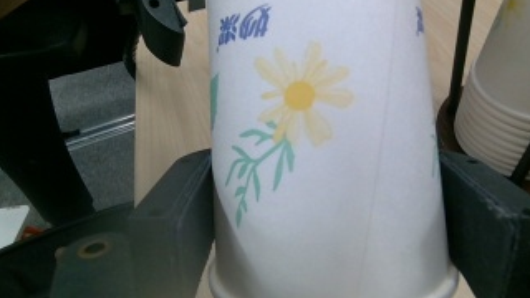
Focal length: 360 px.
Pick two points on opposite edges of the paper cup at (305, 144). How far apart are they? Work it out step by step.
Actual span ≈ 4.4 cm
Edges: (213, 145), (437, 143)
Apparent span = sqrt((437 - 213)^2 + (145 - 143)^2) = 224 px
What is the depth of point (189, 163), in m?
0.08
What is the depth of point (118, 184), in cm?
114.2
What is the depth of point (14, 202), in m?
1.17
